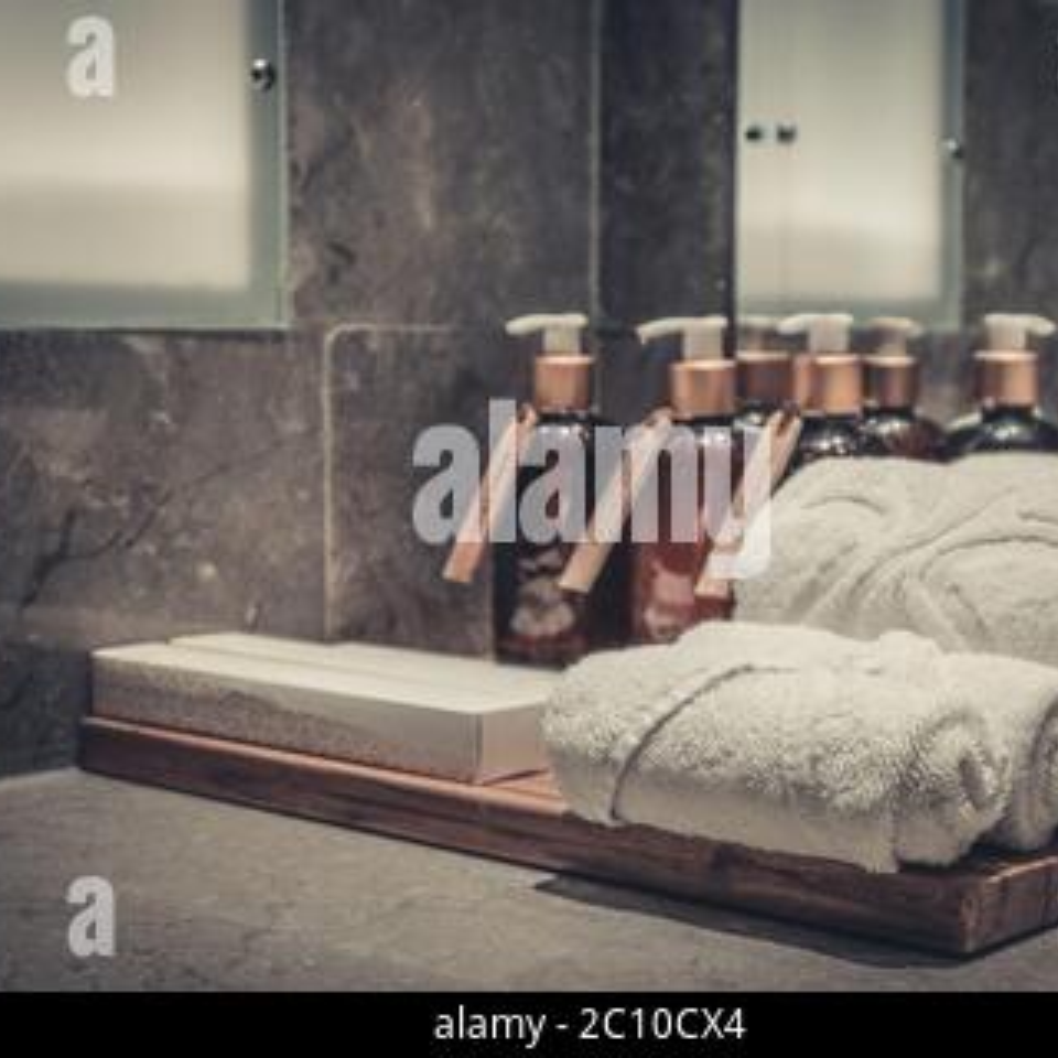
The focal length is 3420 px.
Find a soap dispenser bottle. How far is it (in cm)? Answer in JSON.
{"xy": [530, 550], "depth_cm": 183.4}
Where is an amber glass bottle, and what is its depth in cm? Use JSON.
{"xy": [686, 490], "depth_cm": 177.6}
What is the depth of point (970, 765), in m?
1.47
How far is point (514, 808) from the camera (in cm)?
161.8
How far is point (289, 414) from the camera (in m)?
1.88
